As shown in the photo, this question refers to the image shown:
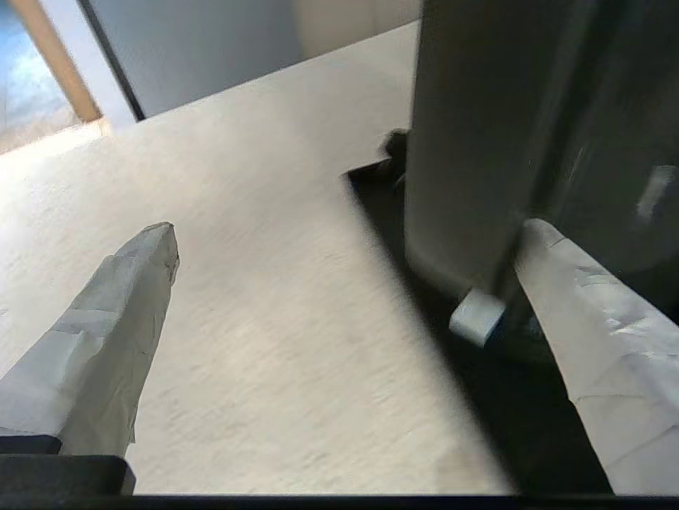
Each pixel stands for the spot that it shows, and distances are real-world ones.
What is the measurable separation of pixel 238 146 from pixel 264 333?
0.200 metres

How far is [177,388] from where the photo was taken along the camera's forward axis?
0.261m

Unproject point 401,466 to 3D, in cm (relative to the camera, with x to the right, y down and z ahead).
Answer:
(3.0, 10.2, 22.3)

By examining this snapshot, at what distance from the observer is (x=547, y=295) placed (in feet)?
0.365

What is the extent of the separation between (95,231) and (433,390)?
28.5 cm

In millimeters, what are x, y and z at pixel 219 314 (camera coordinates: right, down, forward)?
(-78, 39, 292)

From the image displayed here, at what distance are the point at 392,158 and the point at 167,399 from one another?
0.746 ft

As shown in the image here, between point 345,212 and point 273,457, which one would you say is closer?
point 273,457

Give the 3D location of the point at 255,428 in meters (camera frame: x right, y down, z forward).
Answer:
(-0.045, 0.093, 0.242)

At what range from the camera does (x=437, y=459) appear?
224mm

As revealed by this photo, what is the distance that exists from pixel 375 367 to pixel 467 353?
5.0 centimetres

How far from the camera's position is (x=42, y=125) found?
6.717 ft

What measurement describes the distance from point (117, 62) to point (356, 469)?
4.760ft

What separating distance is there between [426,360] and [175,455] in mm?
146

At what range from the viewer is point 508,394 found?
233 mm

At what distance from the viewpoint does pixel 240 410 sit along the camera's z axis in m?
0.249

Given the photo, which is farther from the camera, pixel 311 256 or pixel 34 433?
pixel 311 256

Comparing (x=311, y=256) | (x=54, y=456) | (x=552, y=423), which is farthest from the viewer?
(x=311, y=256)

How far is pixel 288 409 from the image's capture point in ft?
0.811

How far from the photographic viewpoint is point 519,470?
210 mm

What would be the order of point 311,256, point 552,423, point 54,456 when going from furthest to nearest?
1. point 311,256
2. point 552,423
3. point 54,456

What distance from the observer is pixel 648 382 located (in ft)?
0.261
